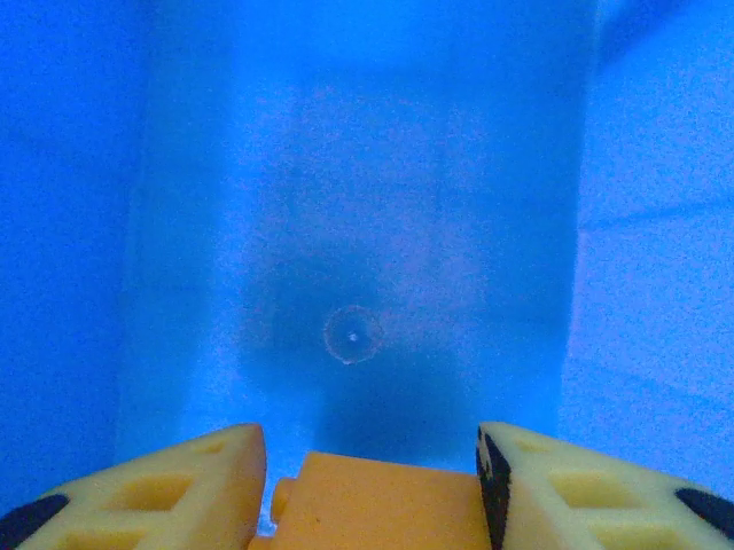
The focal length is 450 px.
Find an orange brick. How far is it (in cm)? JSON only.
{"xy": [377, 507], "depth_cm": 8.2}
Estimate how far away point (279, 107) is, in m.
0.125
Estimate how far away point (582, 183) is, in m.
0.131
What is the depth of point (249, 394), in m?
0.125
